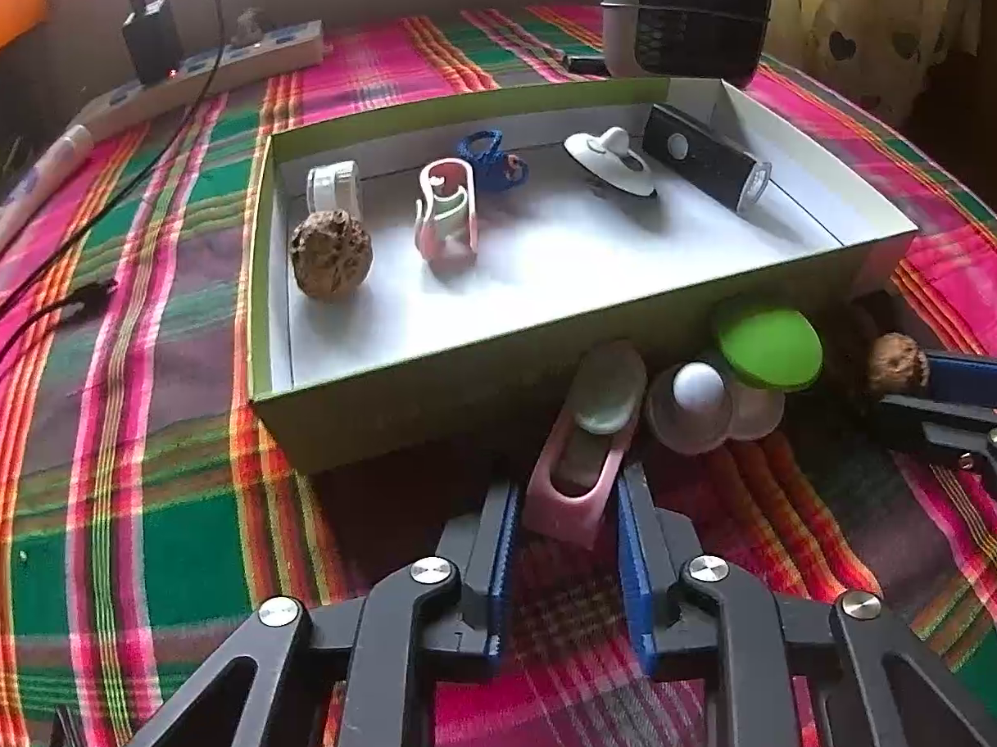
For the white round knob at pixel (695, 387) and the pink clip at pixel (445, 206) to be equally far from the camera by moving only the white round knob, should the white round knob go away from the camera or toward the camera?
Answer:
away from the camera
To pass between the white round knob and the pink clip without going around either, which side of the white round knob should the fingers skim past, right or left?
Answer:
left
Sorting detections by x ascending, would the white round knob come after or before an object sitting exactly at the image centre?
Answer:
after
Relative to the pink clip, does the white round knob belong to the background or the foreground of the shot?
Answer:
the foreground
